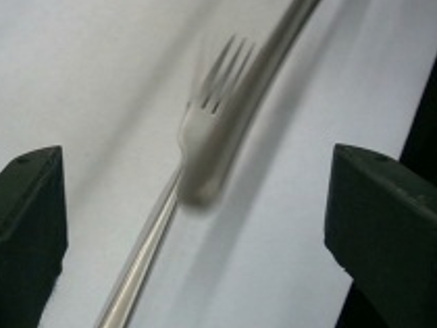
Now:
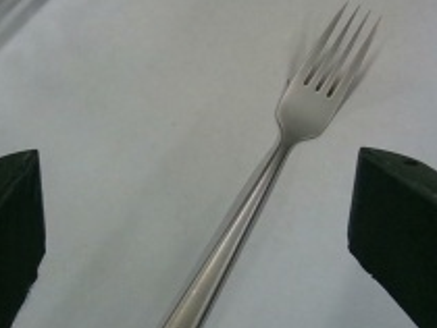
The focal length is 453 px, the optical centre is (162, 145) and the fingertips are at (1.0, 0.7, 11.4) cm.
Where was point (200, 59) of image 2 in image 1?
[107, 88]
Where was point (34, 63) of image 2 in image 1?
out of view
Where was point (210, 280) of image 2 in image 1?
[127, 298]
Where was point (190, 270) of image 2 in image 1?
[111, 290]
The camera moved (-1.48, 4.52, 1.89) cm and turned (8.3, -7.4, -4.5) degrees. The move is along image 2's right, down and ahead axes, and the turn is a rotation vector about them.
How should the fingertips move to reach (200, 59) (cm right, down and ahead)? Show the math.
Same point in image 1: (107, 88)
Lens distortion: small
Corrected for the turn = (107, 88) rotated by (-8.3, 7.4, 4.5) degrees = (168, 152)
Disparity in y = 152 - 59 = 93 px
Pixels from centre = 152 - 145 = 7 px
Depth = (focal length * move down - pixels from centre * move ahead) / disparity = (453 * 4.52 - 7 * 1.89) / 93 = (2047.56 - 13.23) / 93 = 2034.33 / 93 = 21.9 cm
Right of the camera = (x - centre x) * depth / focal length = (200 - 162) * 21.9 / 453 = 1.8 cm
Down from the camera = (y - centre y) * depth / focal length = (59 - 145) * 21.9 / 453 = -4.2 cm
From the fingertips = (right, down, depth) - fingertips = (1.8, -4.2, 21.9) - (1.0, 0.7, 11.4) = (0.8, -4.9, 10.5) cm
Would the fingertips close on that exact spot? no
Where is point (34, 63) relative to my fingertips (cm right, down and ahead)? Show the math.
Same point in image 1: out of view, so can't triangulate
Estimated depth ~ 21.8 cm
Right of the camera = (x - centre x) * depth / focal length = (34 - 162) * 21.8 / 453 = -6.2 cm
Down from the camera = (y - centre y) * depth / focal length = (63 - 145) * 21.8 / 453 = -3.9 cm
From the fingertips = (right, down, depth) - fingertips = (-6.2, -3.9, 21.8) - (1.0, 0.7, 11.4) = (-7.2, -4.6, 10.4) cm
Would the fingertips close on that exact spot? no
